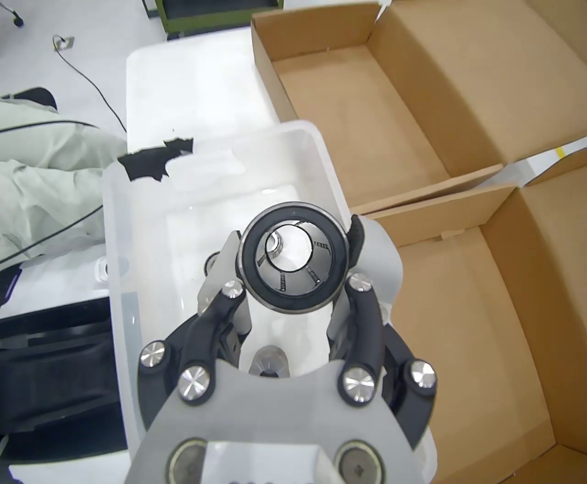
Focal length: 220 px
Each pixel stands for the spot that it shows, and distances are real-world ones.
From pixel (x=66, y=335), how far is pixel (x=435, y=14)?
About 1.038 metres
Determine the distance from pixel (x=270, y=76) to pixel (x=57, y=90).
About 1.503 metres
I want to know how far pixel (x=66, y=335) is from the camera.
About 0.544 metres
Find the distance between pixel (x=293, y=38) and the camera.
About 0.323 metres
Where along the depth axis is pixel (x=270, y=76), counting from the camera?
About 0.279 metres
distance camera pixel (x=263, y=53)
About 0.279 metres
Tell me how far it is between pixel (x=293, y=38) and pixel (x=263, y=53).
About 0.088 metres
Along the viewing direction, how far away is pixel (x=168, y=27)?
About 1.047 metres
